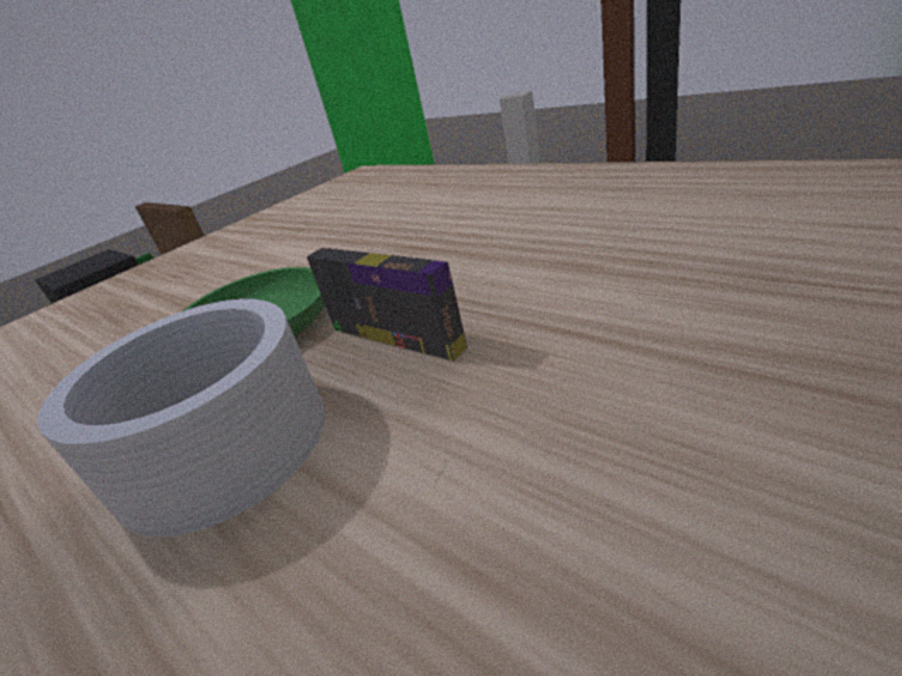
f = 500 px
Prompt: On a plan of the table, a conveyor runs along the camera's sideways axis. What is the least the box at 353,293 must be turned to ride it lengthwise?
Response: 36 degrees.

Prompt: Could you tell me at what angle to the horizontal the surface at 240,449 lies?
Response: 90 degrees.

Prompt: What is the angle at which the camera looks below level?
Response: 32 degrees.

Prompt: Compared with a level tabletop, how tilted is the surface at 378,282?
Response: 90 degrees.

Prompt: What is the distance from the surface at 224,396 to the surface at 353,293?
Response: 4.0 inches.

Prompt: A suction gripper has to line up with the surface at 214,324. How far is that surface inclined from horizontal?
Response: 90 degrees.

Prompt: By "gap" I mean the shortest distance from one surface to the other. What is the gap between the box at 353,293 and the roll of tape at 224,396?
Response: 1.7 inches.

